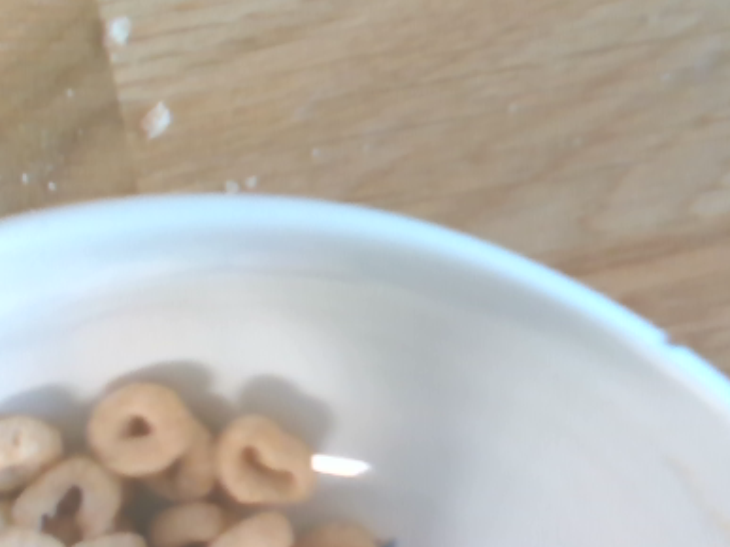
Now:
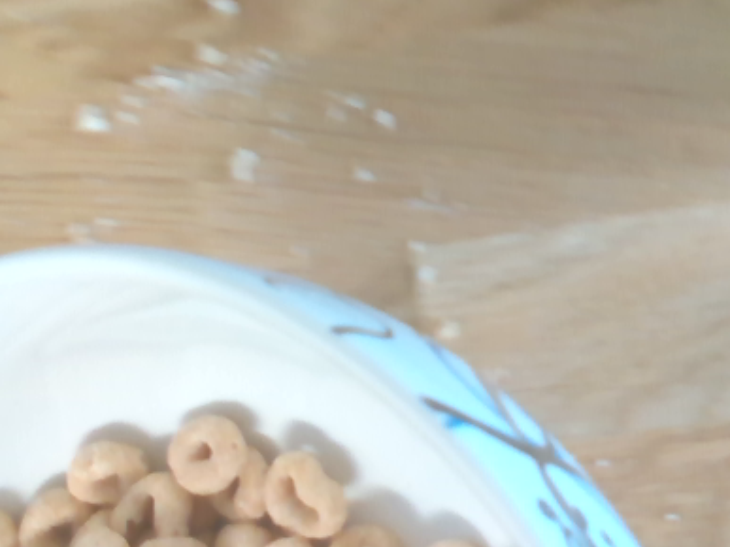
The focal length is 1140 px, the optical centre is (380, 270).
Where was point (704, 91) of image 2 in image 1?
out of view
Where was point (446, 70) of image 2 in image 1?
out of view
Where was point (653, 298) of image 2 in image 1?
[493, 47]
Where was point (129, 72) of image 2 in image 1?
out of view
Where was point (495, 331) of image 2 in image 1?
[239, 117]
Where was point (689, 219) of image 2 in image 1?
out of view
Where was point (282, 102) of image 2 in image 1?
out of view
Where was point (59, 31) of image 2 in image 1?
out of view
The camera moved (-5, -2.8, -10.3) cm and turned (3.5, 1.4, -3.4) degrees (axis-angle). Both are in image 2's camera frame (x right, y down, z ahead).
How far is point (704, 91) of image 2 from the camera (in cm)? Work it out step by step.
Same point in image 1: out of view, so can't triangulate
Depth by eye ≈ 27.1 cm
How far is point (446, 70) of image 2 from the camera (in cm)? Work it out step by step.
Same point in image 1: out of view, so can't triangulate
Depth by eye ≈ 27.3 cm
